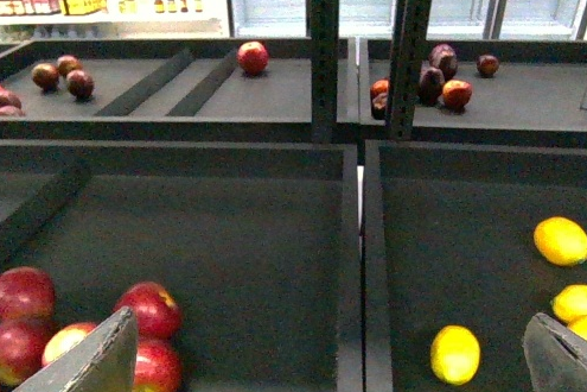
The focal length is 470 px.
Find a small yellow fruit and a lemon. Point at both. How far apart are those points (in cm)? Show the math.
Small yellow fruit: at (455, 352), depth ≈ 54.0 cm
Lemon: at (561, 240), depth ≈ 70.1 cm
Difference across the image ≈ 24.6 cm
Depth difference = 70.1 - 54.0 = 16.1 cm
Distance = √(difference across the image² + depth difference²) = √(24.6² + 16.1²) = 29.4 cm
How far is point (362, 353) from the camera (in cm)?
53.4
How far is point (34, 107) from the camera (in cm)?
132.7
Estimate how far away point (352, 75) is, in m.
1.38
